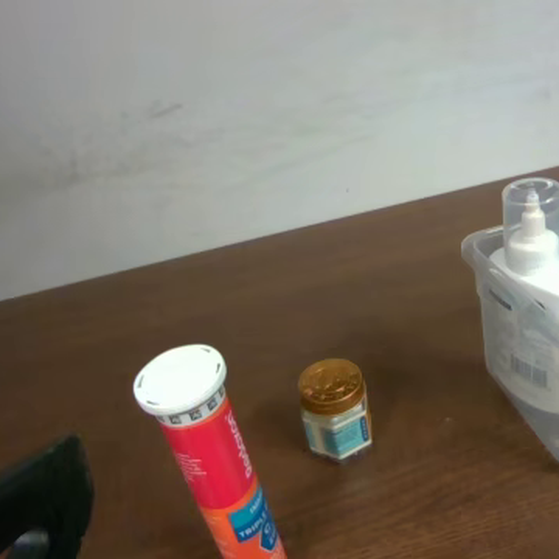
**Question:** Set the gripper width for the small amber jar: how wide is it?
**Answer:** Somewhere near 4.0 centimetres.

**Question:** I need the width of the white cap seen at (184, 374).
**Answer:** I'd estimate 3.2 centimetres.

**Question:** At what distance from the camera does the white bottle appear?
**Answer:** About 26.7 centimetres from the camera.

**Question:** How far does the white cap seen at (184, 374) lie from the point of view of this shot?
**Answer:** The white cap seen at (184, 374) sits about 17.8 centimetres away.

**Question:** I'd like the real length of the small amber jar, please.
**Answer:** About 6.2 centimetres, I think.

